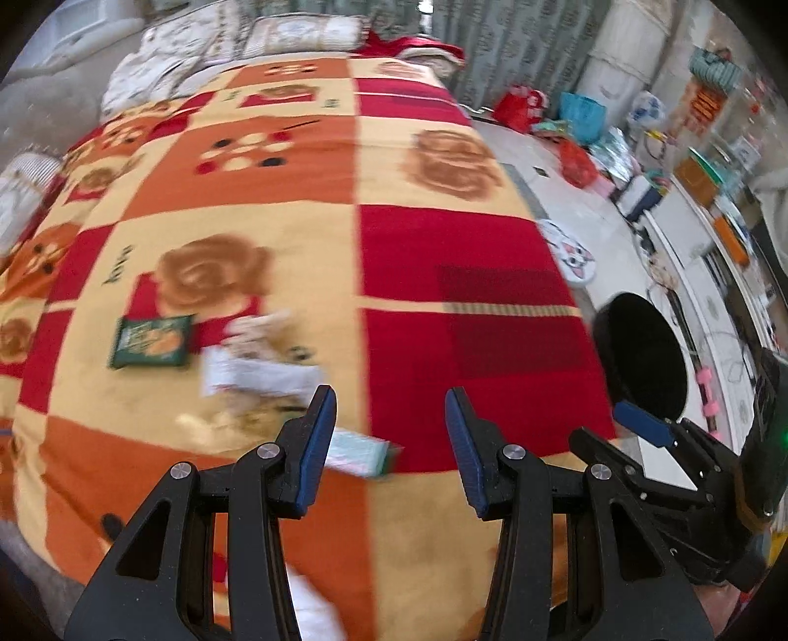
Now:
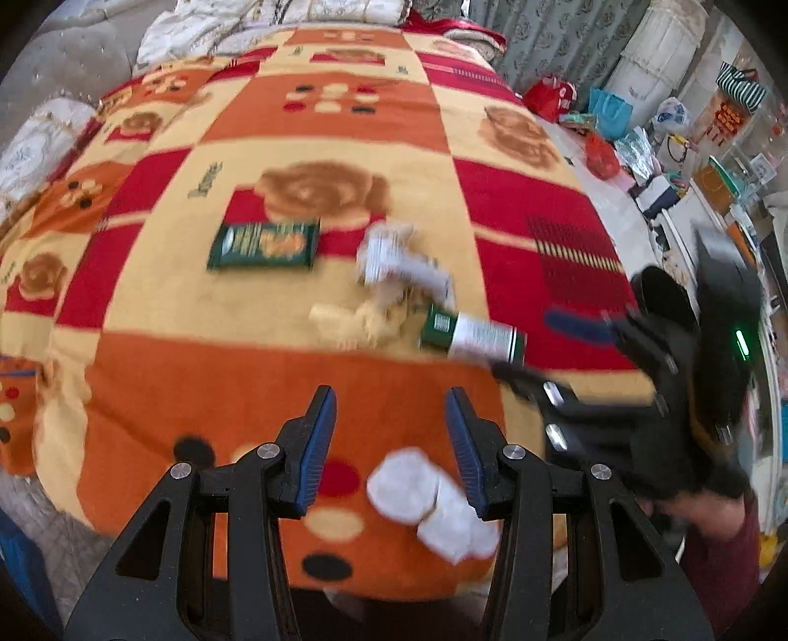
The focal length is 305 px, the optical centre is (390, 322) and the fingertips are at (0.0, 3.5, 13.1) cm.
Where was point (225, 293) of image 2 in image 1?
[124, 389]
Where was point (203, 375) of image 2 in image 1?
[112, 465]
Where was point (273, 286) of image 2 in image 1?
[158, 383]
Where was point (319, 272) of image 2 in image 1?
[195, 371]
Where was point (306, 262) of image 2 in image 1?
[179, 362]
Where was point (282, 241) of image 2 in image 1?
[163, 340]
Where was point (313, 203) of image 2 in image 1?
[198, 289]
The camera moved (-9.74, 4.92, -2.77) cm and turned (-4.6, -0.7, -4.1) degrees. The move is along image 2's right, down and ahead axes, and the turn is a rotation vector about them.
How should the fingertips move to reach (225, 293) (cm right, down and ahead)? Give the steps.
Same point in image 1: (124, 389)
Lens distortion: too large to triangulate
Estimated depth ≈ 21.3 cm
Right of the camera ≈ -12.9 cm
Down from the camera ≈ -2.3 cm
From the fingertips = (right, down, depth) - fingertips = (-12.9, -2.3, 21.3) - (0.0, 3.5, 13.1) = (-12.9, -5.8, 8.2) cm
Between the fingers? no
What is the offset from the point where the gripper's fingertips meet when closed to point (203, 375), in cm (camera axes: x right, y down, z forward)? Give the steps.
Same point in image 1: (112, 465)
Lens distortion: too large to triangulate
Estimated depth ≈ 18.5 cm
Right of the camera ≈ -13.3 cm
Down from the camera ≈ 3.8 cm
From the fingertips = (right, down, depth) - fingertips = (-13.3, 3.8, 18.5) - (0.0, 3.5, 13.1) = (-13.3, 0.3, 5.4) cm
Between the fingers? no
